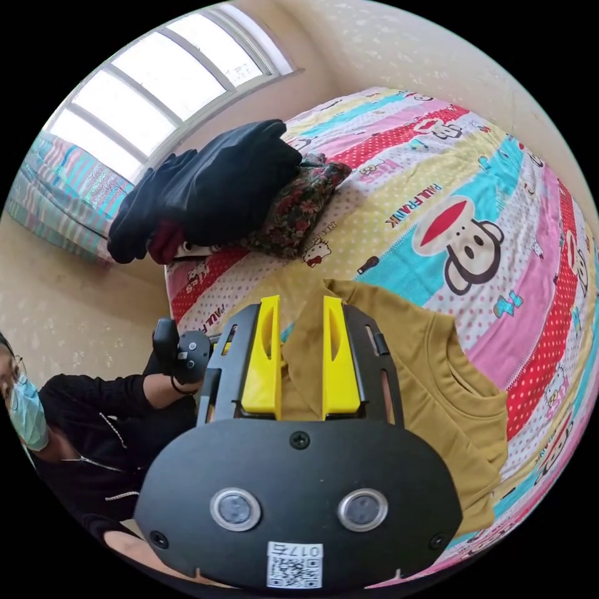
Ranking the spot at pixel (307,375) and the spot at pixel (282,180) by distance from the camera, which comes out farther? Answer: The spot at pixel (282,180).
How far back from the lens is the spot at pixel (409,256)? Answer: 0.288 m.
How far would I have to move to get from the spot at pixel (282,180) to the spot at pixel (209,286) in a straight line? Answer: 0.352 m.
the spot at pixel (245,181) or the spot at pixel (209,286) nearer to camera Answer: The spot at pixel (245,181).
